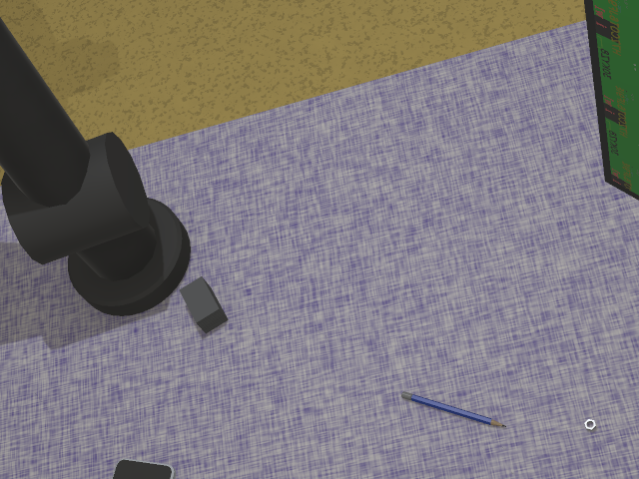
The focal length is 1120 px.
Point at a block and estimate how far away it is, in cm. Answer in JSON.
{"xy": [203, 304], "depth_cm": 123.5}
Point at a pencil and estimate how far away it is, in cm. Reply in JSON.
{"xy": [450, 409], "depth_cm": 112.2}
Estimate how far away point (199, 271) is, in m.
1.294
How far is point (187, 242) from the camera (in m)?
1.300
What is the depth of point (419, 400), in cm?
113.6
